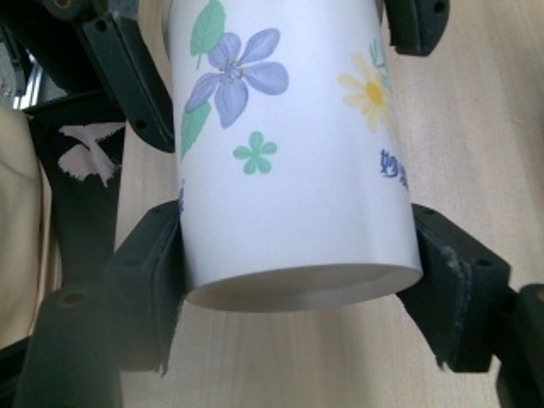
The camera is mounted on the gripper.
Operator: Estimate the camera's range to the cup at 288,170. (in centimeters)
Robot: 6cm.
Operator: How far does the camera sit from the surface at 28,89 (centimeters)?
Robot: 101cm.
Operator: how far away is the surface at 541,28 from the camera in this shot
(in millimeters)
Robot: 177mm.
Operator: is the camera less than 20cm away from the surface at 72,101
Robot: Nope.
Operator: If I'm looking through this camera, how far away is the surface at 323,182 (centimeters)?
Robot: 6cm.
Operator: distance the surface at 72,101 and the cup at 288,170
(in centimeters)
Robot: 43cm.
